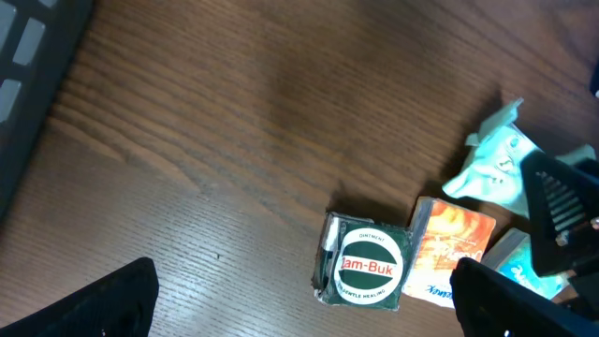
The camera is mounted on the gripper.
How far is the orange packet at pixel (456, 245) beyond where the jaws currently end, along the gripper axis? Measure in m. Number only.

0.103

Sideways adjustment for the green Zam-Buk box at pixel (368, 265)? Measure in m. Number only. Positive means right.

0.048

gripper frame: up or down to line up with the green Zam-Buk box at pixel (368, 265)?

down

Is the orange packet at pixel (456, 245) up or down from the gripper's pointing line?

down

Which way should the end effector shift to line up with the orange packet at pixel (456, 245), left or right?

right

